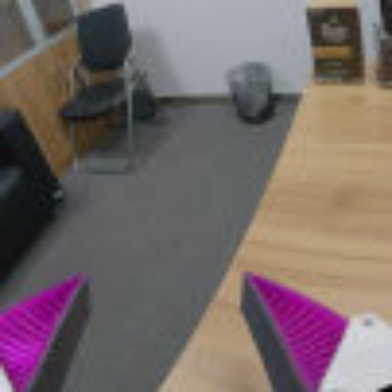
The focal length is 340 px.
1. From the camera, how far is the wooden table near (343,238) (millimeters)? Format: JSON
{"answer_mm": 335}
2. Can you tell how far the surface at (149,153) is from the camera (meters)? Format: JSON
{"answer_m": 1.917}
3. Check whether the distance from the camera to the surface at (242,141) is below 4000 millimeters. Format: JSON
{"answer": true}
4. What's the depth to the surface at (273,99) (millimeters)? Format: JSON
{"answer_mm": 1973}
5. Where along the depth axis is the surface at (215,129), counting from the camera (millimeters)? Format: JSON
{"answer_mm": 1933}
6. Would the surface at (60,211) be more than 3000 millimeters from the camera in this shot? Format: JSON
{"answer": false}
